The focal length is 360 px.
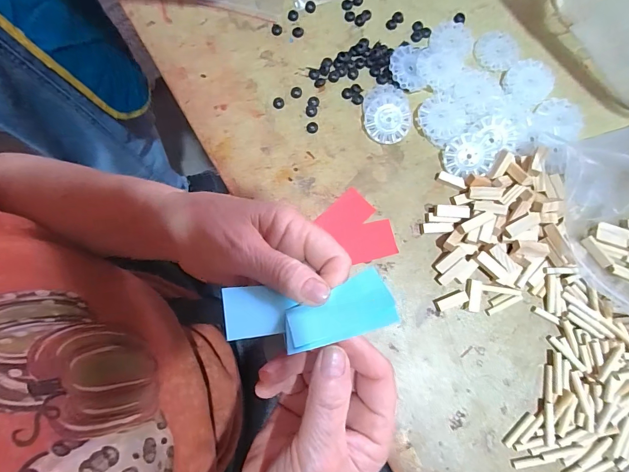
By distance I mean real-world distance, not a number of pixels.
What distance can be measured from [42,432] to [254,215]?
168mm

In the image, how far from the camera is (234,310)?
0.659 feet

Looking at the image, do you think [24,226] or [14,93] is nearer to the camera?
[24,226]

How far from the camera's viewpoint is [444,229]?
286 mm

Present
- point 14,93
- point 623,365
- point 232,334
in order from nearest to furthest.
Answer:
point 232,334
point 623,365
point 14,93

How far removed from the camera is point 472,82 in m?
0.311

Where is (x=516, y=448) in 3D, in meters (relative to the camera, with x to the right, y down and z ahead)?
(0.148, 0.156, 0.255)

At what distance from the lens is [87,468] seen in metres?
0.214

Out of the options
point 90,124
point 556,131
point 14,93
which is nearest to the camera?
point 556,131

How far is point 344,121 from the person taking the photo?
1.036ft

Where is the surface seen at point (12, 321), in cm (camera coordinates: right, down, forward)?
(-17.7, 5.0, 21.5)

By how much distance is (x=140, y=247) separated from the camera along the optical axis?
10.31 inches

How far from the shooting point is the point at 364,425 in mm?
198

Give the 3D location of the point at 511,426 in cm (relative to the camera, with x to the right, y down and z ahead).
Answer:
(14.7, 14.2, 26.0)

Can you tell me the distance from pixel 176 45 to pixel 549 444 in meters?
0.446

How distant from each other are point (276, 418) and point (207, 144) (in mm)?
222

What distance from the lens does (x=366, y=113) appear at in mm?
305

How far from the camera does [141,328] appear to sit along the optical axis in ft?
0.961

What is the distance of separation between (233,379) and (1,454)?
208 millimetres

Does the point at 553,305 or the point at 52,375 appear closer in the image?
the point at 52,375

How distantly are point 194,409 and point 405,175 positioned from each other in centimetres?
27.1

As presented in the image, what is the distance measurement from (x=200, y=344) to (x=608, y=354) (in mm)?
351
